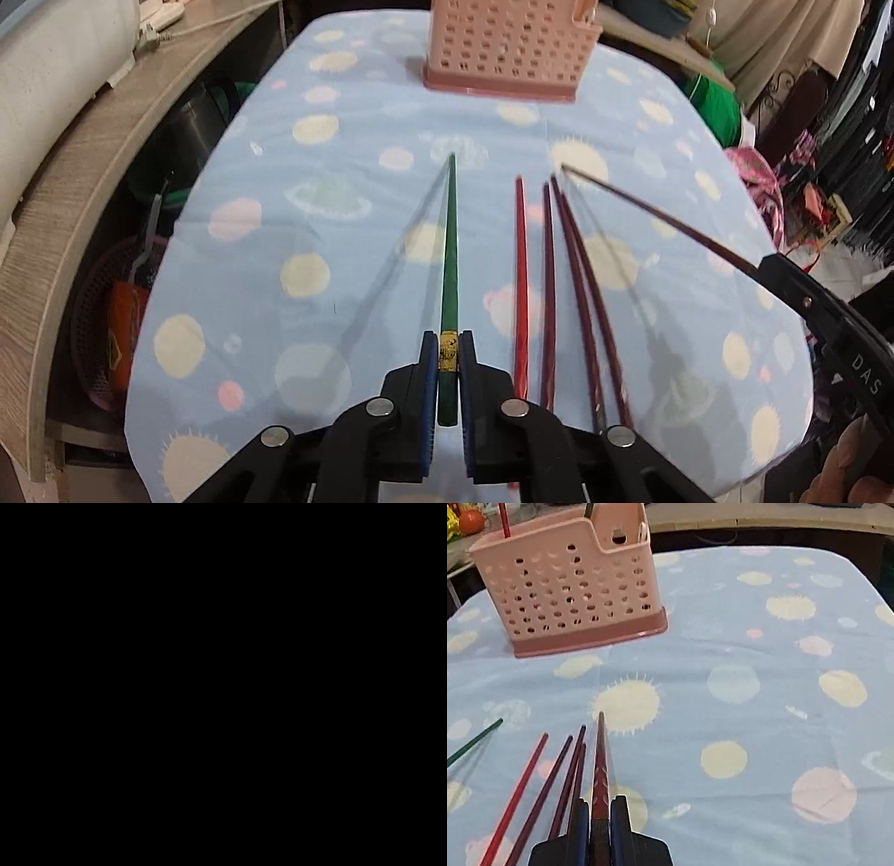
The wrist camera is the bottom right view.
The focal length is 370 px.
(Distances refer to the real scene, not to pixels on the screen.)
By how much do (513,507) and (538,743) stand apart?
2.460ft

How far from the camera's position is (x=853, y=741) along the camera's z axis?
268 mm

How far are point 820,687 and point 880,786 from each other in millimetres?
108

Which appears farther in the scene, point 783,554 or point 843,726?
point 783,554

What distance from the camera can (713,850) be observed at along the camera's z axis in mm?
218

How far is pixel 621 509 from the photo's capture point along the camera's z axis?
1.223 ft

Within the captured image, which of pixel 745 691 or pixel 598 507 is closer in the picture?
pixel 745 691

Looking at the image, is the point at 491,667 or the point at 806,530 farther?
the point at 806,530

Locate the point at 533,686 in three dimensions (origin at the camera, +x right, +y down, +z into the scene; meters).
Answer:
(-0.142, 0.001, 0.368)

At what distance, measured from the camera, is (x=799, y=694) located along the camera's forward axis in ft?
1.02

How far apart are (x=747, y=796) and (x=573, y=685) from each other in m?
0.20

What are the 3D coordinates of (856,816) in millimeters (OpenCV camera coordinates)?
(131, 85, 220)

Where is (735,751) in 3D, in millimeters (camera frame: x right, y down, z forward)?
(50, 50, 275)

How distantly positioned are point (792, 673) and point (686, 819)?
17.3 cm

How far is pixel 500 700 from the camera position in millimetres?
357

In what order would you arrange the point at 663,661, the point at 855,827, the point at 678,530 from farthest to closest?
the point at 678,530, the point at 663,661, the point at 855,827

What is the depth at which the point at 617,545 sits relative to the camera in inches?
15.69

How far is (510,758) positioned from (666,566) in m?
0.39

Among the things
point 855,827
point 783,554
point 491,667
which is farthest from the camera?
point 783,554

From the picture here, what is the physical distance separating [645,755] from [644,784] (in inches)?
1.08

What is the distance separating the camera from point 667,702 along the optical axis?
0.32m

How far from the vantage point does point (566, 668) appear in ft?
1.25

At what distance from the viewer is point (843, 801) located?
0.23m
